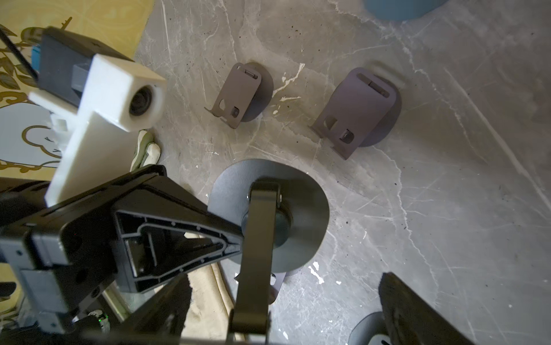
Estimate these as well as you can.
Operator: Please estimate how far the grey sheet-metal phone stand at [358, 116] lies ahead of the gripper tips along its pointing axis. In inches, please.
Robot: It's 6.1 inches.
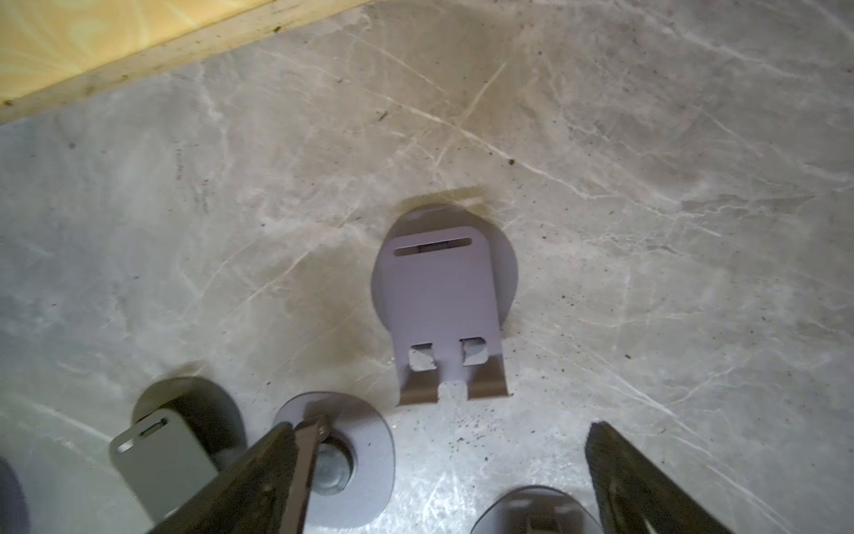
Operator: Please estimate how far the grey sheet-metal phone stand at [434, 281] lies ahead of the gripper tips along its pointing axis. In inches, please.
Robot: It's 3.2 inches.
